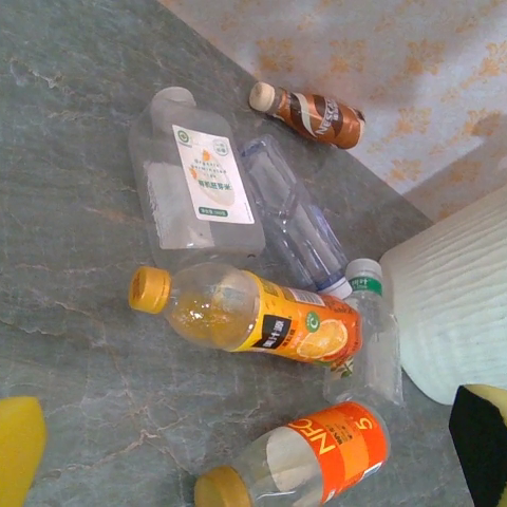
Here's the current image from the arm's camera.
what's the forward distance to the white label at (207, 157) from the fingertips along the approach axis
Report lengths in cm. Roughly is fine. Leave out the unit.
28
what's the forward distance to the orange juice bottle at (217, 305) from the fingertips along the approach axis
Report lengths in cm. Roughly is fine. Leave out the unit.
17
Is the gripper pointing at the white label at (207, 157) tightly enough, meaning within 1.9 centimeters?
No
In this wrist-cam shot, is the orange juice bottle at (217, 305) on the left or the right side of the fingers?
left
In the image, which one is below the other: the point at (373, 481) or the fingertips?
The point at (373, 481)
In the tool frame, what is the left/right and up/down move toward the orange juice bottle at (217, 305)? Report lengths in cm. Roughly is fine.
left by 2, then down by 8
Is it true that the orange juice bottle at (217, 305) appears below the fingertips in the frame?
No
